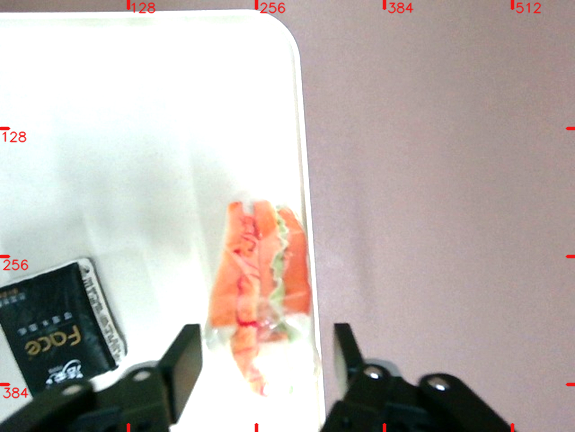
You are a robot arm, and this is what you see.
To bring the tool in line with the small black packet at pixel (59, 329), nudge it left.
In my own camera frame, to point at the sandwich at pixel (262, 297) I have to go up.
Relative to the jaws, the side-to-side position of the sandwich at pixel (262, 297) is 0.5 cm left.
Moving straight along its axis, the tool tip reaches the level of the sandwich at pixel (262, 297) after 2.0 cm.
